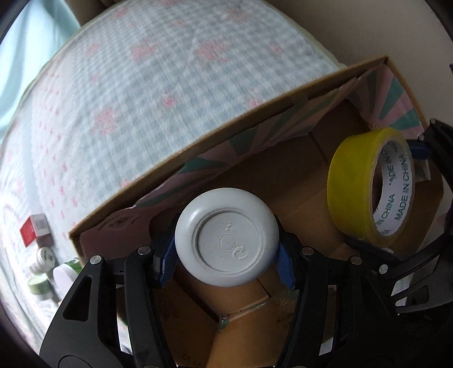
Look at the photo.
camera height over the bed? ~7.0 inches
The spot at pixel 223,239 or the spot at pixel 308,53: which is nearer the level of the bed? the spot at pixel 308,53
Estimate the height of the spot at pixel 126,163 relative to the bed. ~0.0 inches
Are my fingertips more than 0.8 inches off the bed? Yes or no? yes
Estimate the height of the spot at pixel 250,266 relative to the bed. ~3.6 inches
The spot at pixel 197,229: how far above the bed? ~3.5 inches
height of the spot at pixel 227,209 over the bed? ~3.4 inches
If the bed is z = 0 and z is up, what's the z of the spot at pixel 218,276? ~3.6 inches
